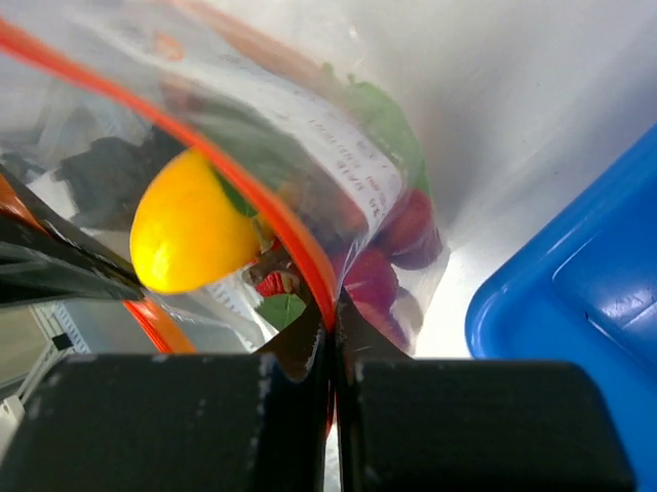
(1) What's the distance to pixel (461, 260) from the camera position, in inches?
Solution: 14.4 inches
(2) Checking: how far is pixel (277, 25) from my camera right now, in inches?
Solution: 15.9 inches
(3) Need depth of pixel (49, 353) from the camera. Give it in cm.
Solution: 74.6 centimeters
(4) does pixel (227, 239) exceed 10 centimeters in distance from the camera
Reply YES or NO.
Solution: YES
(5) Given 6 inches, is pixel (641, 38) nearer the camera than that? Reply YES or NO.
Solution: NO
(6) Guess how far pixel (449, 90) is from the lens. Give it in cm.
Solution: 34.0 centimeters
